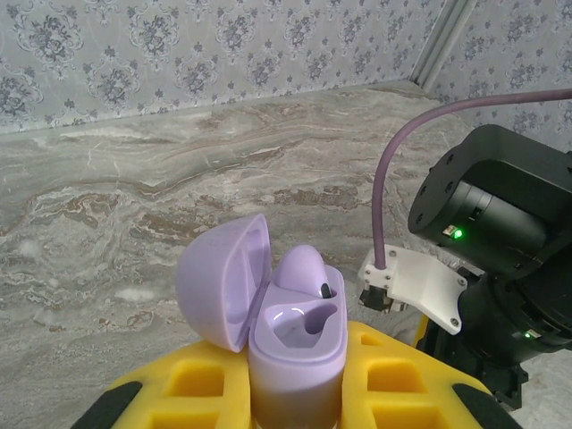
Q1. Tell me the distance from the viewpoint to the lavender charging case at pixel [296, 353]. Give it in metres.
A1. 0.066 metres from the camera.

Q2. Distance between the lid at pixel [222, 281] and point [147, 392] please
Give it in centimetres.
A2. I get 2.4 centimetres.

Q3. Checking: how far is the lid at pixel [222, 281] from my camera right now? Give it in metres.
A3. Estimated at 0.067 metres.

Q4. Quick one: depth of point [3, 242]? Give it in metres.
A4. It's 0.322 metres away.

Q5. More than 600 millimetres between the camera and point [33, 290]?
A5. no

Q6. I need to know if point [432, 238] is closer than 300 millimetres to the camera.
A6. yes

